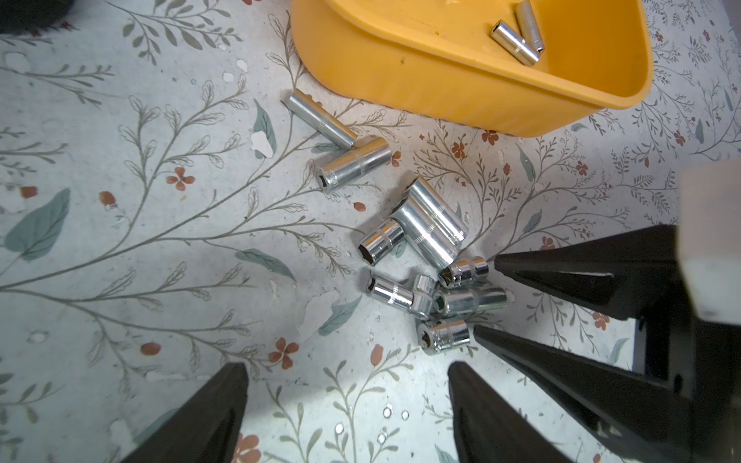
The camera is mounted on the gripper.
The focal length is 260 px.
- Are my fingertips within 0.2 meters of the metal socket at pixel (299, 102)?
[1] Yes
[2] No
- 1
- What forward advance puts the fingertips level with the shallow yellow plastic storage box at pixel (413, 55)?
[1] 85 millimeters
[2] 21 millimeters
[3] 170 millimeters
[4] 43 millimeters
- 1
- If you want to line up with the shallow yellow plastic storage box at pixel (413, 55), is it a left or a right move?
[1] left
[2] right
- 2
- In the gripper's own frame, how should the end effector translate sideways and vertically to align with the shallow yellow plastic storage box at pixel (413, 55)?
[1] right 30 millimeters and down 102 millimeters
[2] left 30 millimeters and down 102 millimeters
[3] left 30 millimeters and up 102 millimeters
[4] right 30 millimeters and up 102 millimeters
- 4
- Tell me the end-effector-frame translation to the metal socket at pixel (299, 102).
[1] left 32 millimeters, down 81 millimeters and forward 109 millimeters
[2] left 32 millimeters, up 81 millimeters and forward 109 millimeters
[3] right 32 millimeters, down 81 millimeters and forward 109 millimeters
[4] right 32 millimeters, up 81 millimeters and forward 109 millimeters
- 2
